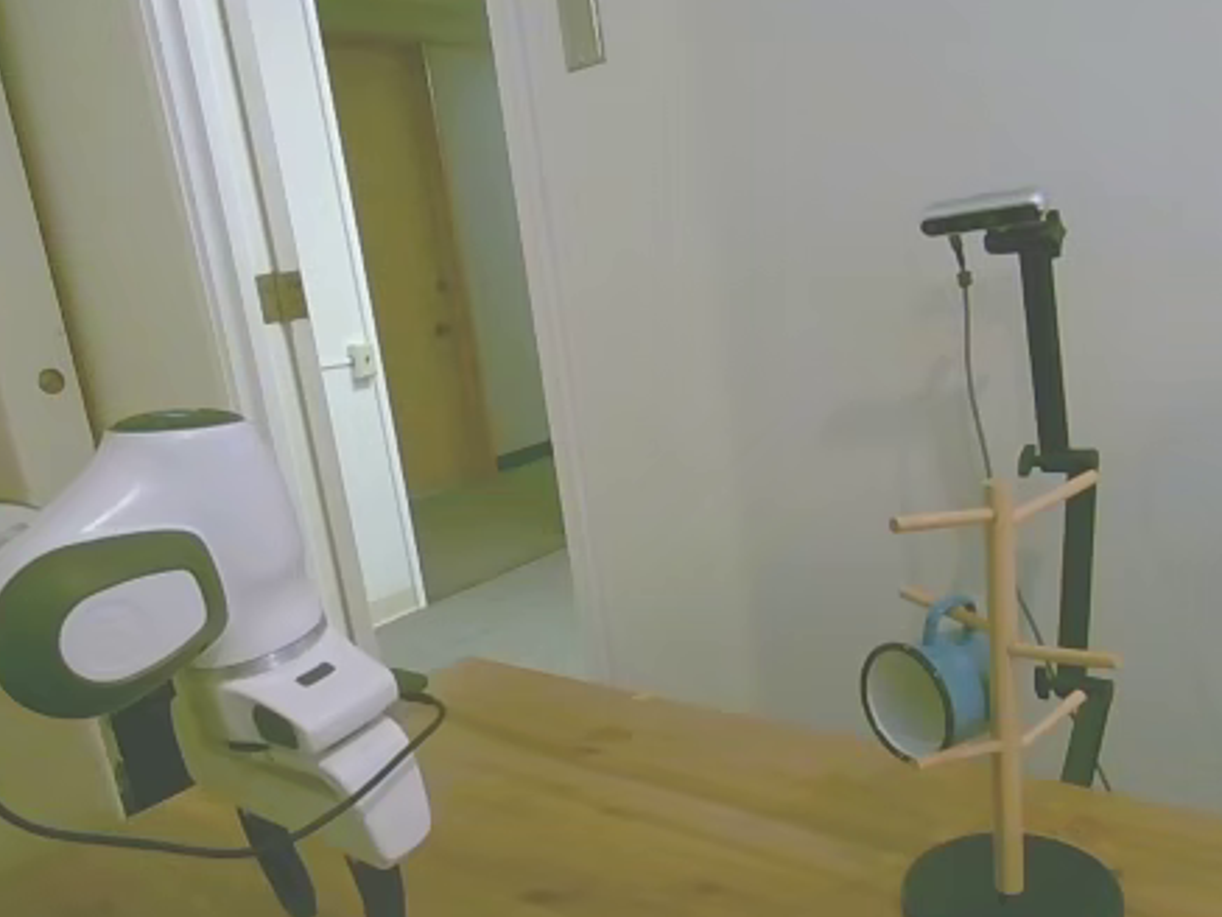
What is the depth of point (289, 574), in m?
0.603
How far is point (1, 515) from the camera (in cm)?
58.4
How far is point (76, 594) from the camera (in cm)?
50.4
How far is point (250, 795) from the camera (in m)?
0.674
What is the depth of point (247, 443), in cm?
58.3
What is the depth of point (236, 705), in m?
0.595
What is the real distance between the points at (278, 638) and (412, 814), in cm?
12.2
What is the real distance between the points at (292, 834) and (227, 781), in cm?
6.0
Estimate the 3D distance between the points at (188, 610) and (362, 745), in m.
0.118
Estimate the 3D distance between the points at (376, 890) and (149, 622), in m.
0.222
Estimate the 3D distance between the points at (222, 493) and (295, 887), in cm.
29.6
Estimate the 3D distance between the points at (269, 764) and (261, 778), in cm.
1.5
